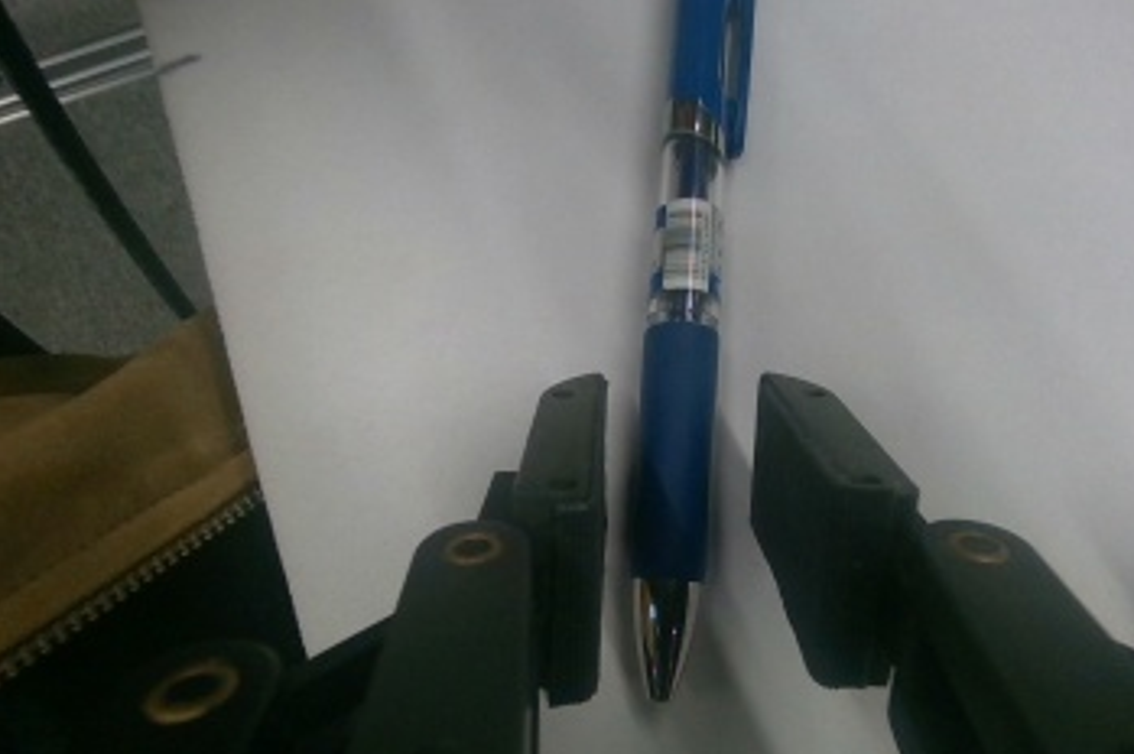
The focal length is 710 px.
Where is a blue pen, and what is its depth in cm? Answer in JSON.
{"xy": [706, 108], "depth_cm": 12.6}
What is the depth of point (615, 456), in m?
0.098
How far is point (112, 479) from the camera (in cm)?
13.7
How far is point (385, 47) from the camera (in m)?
0.139
